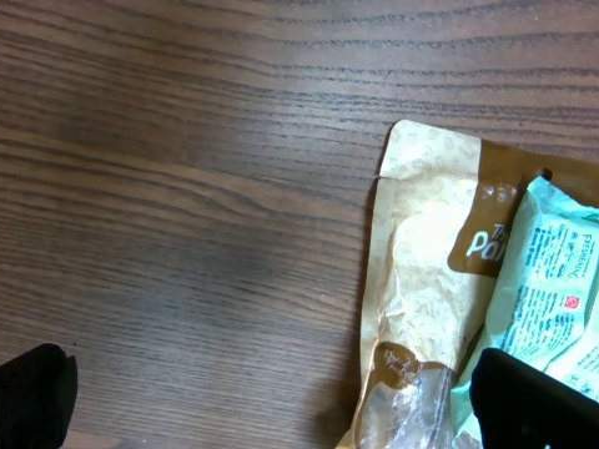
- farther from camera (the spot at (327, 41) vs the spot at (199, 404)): spot at (199, 404)
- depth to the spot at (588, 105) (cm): 20.0
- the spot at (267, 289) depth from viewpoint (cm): 20.6
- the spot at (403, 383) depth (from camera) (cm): 19.6
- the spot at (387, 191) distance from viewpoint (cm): 19.6
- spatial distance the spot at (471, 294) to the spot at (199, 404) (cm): 15.5
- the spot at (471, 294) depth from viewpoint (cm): 20.2
